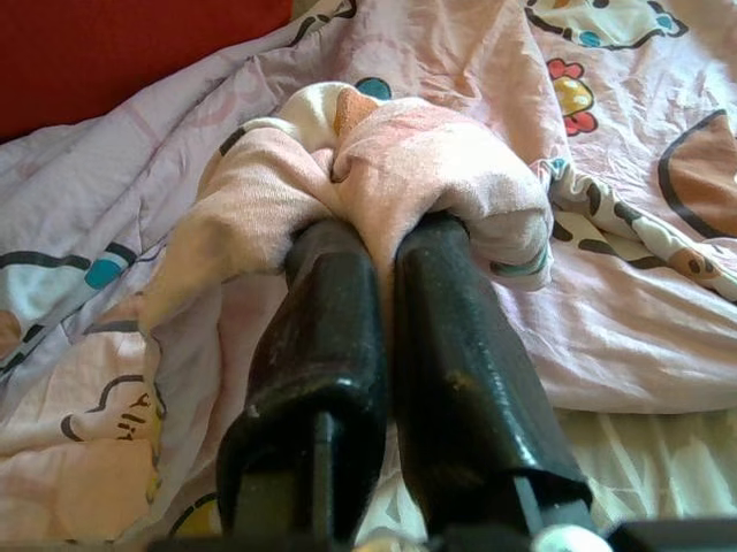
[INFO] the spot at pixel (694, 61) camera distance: 0.528 m
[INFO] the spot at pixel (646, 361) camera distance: 0.303 m
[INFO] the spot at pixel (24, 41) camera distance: 0.345 m
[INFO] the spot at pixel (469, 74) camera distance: 0.510 m
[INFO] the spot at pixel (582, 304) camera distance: 0.316 m
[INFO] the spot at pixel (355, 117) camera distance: 0.126 m
